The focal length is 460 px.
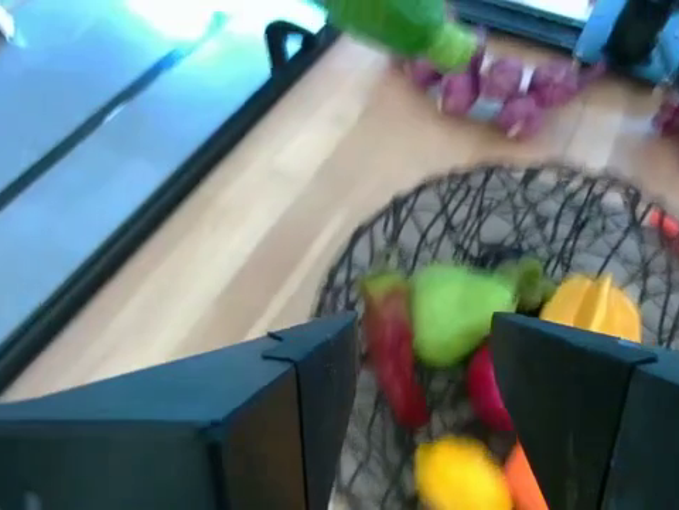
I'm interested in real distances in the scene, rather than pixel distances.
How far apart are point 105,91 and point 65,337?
1797 millimetres

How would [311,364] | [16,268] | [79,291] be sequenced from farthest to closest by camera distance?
[16,268]
[79,291]
[311,364]

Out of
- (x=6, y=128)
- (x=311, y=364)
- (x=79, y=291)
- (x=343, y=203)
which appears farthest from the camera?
(x=6, y=128)

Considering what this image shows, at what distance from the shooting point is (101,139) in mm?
1757

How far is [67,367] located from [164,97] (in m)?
1.718

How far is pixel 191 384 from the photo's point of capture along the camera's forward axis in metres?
0.054

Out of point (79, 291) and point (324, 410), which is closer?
point (324, 410)

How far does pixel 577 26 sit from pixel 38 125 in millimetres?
1883

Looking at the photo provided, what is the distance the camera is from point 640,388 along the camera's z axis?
0.188 feet

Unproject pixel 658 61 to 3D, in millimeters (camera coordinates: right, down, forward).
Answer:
(403, -245, 540)

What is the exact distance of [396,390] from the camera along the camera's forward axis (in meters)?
0.324

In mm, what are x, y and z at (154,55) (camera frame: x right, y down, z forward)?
(-780, -848, 2036)

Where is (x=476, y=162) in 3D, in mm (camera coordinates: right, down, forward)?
(153, -103, 499)

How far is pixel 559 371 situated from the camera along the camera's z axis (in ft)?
0.253

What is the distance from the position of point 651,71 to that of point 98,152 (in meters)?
1.723

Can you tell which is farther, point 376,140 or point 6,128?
point 6,128

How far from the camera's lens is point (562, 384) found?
0.076 m

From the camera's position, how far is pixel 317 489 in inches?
2.97

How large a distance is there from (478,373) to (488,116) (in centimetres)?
33.6

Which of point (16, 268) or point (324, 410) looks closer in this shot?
point (324, 410)

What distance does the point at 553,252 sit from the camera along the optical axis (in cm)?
39.0

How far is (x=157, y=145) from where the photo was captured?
1.733m

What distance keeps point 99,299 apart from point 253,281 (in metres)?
0.137
